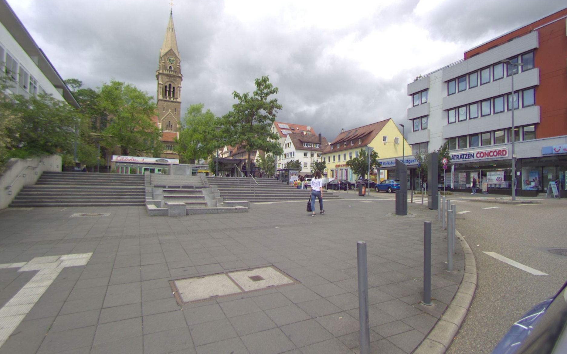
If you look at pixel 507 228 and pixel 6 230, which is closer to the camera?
pixel 6 230

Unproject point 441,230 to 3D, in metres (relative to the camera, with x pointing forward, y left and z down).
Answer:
(8.32, -4.35, 1.42)

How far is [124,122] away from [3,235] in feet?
190

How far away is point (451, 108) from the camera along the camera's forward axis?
3876cm

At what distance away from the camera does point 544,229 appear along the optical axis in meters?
8.87

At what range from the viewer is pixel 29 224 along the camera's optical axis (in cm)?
865

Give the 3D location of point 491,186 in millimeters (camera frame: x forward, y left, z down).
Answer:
(31386, -21554, 987)

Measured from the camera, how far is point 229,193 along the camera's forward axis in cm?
1759

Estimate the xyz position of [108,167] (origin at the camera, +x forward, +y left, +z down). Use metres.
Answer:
(62.71, 36.46, -1.94)

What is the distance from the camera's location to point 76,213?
11086 mm

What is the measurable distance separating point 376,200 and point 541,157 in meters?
20.3

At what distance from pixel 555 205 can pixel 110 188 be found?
22.9 meters

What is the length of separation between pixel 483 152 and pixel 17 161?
37220mm

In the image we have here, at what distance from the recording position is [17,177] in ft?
43.0

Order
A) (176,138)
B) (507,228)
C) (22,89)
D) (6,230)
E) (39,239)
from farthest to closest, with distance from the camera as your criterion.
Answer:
(176,138)
(22,89)
(507,228)
(6,230)
(39,239)

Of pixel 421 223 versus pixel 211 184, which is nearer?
pixel 421 223

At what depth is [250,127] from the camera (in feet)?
78.6

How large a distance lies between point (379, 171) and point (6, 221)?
44.3 metres

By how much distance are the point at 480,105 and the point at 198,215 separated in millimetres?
36663

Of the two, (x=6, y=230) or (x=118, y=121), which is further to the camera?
(x=118, y=121)

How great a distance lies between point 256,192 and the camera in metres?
18.7

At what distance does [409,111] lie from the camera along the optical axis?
4453 centimetres

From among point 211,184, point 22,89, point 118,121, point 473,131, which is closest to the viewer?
point 211,184
